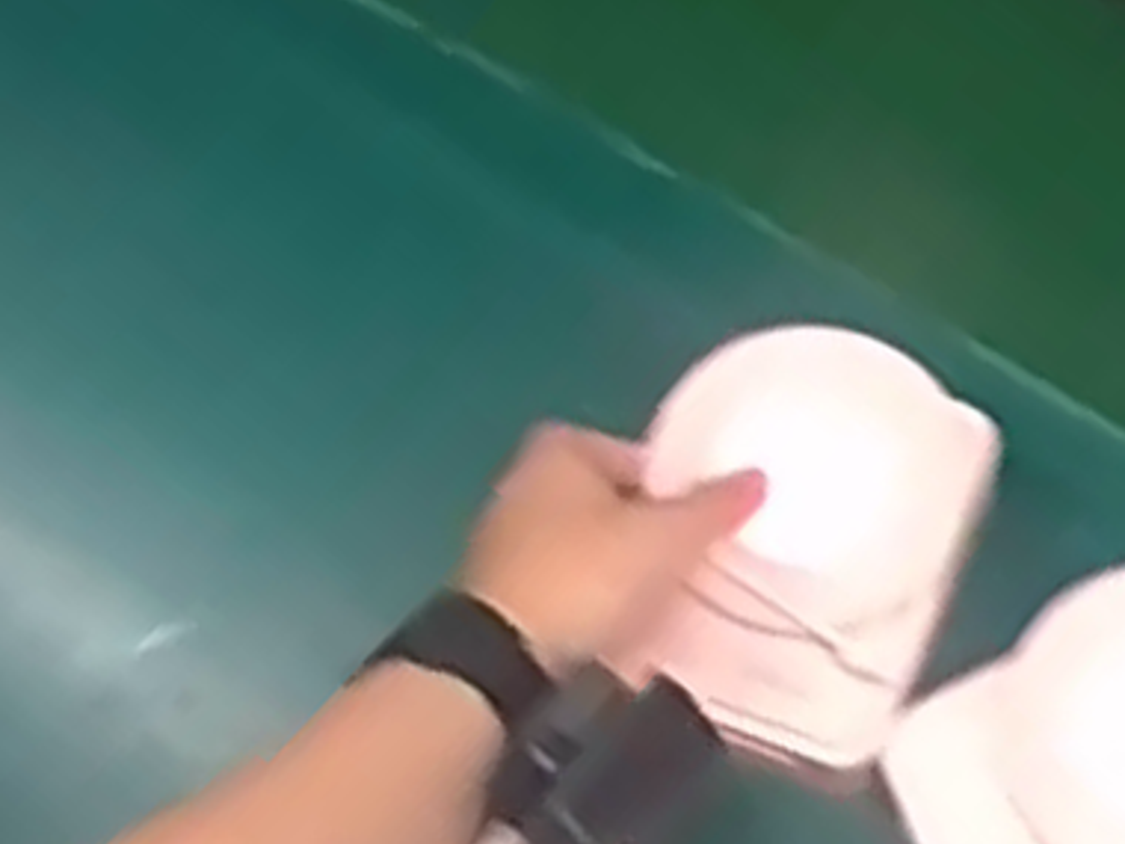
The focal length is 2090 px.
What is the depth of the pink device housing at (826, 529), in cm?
66.8
